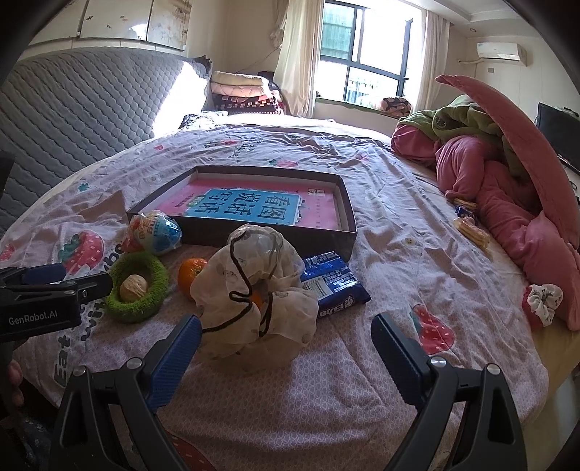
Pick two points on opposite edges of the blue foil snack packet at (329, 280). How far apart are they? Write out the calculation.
Real size ≈ 5.5 cm
Opposite edges: (316, 256), (345, 308)
Size in pixels = √((345 - 316)² + (308 - 256)²) = 60 px
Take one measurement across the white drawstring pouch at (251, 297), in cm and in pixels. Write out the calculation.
Real size ≈ 7.5 cm
Opposite edges: (196, 303), (312, 292)
Size in pixels = √((312 - 196)² + (303 - 292)²) = 117 px
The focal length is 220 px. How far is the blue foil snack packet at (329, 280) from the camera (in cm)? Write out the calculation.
Distance from the camera = focal length · real size / size in pixels = 220 · 5.5 / 60 = 20.2 cm
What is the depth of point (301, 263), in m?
0.164
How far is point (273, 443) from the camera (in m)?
0.104
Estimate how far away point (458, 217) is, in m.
0.425
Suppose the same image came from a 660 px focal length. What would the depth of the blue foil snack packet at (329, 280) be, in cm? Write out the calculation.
Distance from the camera = focal length · real size / size in pixels = 660 · 5.5 / 60 = 60.5 cm
